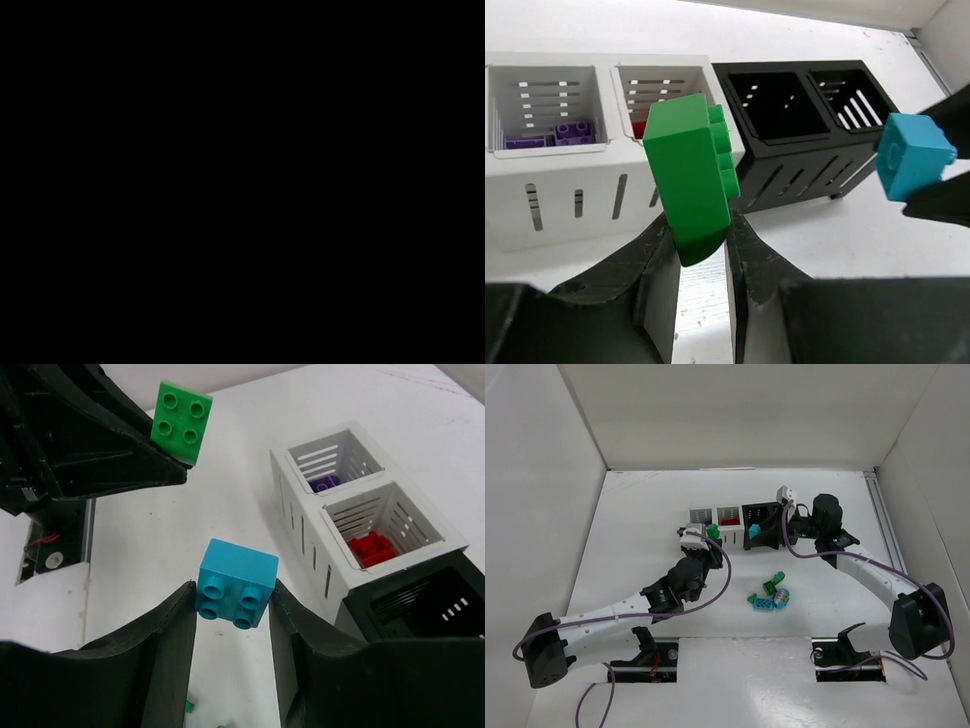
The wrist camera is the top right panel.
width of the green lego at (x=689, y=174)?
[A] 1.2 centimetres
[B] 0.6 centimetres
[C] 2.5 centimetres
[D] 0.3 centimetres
C

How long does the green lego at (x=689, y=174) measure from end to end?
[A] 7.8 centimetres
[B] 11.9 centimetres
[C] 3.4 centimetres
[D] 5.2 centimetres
D

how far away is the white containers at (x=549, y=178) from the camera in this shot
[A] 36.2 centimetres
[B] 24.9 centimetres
B

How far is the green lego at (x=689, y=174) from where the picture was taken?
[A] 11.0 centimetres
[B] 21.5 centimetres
A

